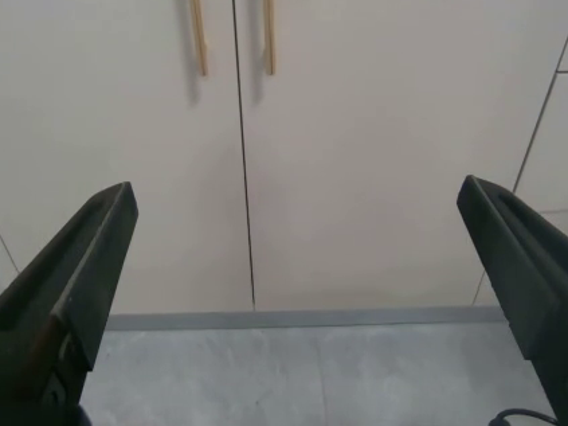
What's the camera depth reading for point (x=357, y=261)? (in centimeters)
Roughly 74.4 cm.
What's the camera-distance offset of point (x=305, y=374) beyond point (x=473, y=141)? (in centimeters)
20.2 cm farther.
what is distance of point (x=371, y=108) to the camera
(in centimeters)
Looks like 58.0 cm.
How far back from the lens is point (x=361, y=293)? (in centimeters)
Its depth is about 79.3 cm.
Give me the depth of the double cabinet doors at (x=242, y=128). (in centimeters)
About 59.0 cm from the camera.
